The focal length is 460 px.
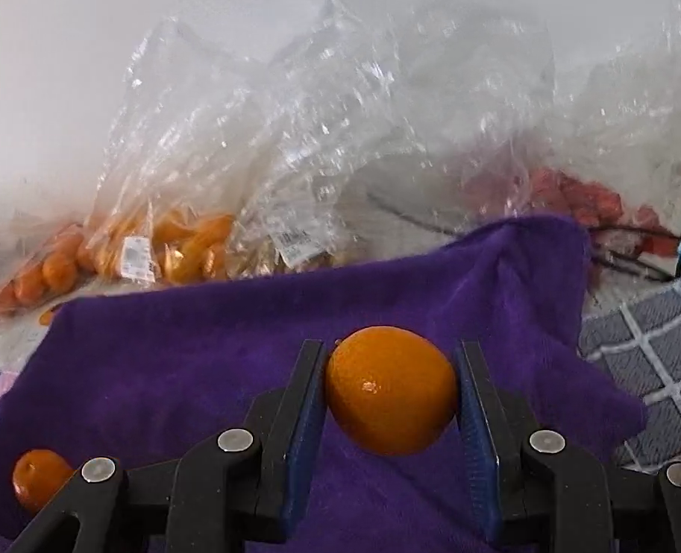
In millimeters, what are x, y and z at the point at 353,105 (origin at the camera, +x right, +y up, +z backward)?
(7, 107, -274)

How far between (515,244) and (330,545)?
0.198 m

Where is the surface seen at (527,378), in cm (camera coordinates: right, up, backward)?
(8.6, -4.9, -19.9)

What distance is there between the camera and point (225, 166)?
1.201 ft

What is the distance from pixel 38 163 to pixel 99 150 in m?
0.103

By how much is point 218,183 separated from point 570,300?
28.3 centimetres

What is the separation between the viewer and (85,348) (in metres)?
0.299

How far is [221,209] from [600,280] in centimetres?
30.0

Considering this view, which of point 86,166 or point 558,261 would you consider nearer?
point 558,261

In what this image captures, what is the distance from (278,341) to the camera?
290mm

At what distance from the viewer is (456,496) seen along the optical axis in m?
0.181

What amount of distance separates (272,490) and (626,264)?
281mm

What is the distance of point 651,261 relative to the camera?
258mm

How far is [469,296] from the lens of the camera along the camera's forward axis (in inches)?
10.07

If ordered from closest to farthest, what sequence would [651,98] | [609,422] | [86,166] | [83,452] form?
[609,422] → [83,452] → [651,98] → [86,166]

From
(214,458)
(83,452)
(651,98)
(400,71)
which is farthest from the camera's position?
(651,98)

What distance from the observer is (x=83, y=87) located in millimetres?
401

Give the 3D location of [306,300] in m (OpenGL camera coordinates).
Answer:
(-0.022, -0.016, -0.293)

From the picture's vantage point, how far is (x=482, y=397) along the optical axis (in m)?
0.088

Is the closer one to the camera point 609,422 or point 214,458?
point 214,458

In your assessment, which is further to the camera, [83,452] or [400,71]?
[83,452]

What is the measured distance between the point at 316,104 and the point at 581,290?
209mm

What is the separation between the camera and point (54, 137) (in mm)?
434
